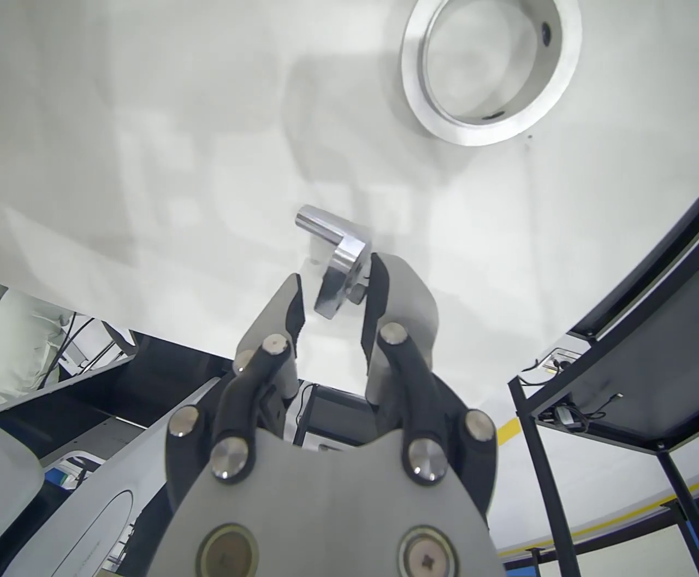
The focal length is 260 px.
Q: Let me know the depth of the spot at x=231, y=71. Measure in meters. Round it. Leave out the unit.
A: 0.09
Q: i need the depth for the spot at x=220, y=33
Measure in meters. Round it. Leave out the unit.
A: 0.08
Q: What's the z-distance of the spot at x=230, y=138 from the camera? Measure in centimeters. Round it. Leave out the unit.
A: 11
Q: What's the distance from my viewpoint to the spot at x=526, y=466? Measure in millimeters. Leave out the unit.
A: 1354
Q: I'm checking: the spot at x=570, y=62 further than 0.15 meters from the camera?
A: No
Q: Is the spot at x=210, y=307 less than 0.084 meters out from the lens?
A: No
